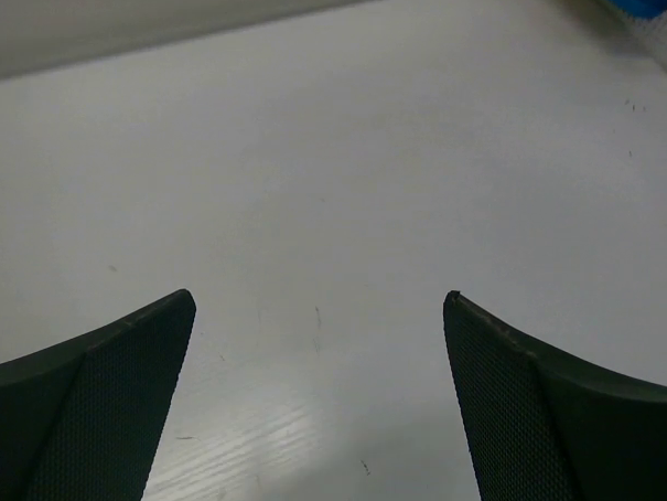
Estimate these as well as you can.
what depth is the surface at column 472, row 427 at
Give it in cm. 11.7 centimetres.
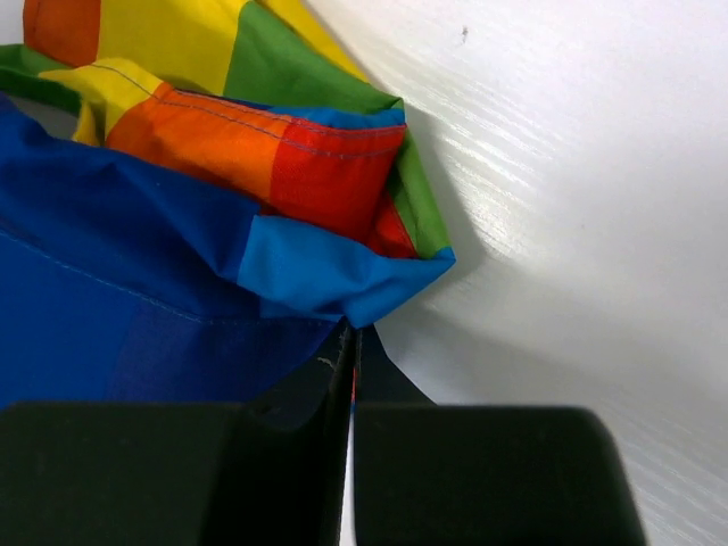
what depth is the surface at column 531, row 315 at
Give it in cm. 15.2 centimetres.
